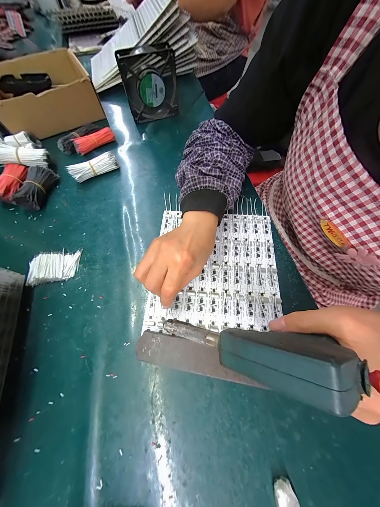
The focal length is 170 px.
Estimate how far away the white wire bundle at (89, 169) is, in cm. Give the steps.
Edges: (70, 175), (116, 158)
Actual span ≈ 10.5 cm
Apparent span = sqrt((116 - 70)^2 + (175 - 158)^2) = 49 px
Depth = focal length * actual span / apparent span = 170 * 10.5 / 49 = 36.4 cm
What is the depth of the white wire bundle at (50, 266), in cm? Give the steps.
Edges: (25, 284), (81, 250)
Actual span ≈ 10.8 cm
Apparent span = sqrt((81 - 25)^2 + (284 - 250)^2) = 66 px
Depth = focal length * actual span / apparent span = 170 * 10.8 / 66 = 27.8 cm
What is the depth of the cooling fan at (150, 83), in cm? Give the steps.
Edges: (142, 46), (158, 120)
Actual span ≈ 18.1 cm
Apparent span = sqrt((158 - 142)^2 + (120 - 46)^2) = 76 px
Depth = focal length * actual span / apparent span = 170 * 18.1 / 76 = 40.5 cm
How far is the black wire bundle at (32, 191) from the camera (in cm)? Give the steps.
Edges: (47, 168), (25, 208)
Actual span ≈ 9.2 cm
Apparent span = sqrt((47 - 25)^2 + (208 - 168)^2) = 46 px
Depth = focal length * actual span / apparent span = 170 * 9.2 / 46 = 34.0 cm
